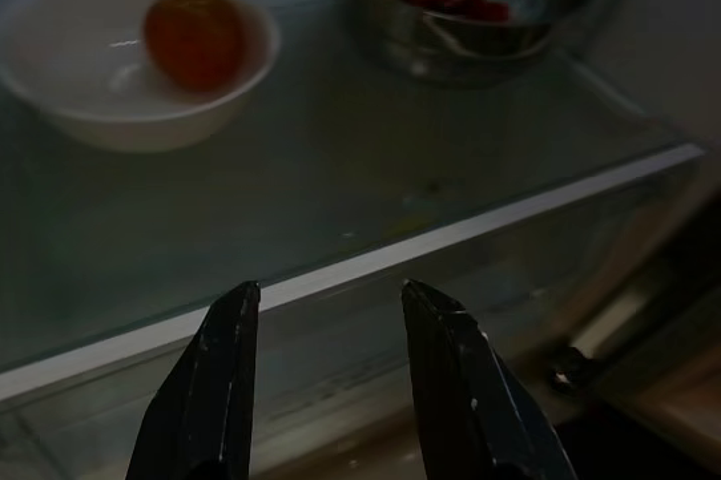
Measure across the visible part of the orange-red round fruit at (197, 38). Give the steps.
Physical size ~ 5.8 cm
Opposite edges: (151, 55), (241, 24)
Size in pixels = sqrt((241 - 151)**2 + (55 - 24)**2) = 95 px
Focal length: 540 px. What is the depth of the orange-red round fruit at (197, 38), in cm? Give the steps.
Distance from the camera = focal length * physical size / size in pixels = 540 * 5.8 / 95 = 33.0 cm
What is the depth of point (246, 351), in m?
0.088
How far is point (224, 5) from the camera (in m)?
0.332
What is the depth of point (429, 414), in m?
0.087
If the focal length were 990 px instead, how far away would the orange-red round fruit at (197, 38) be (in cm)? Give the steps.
Distance from the camera = focal length * physical size / size in pixels = 990 * 5.8 / 95 = 60.4 cm
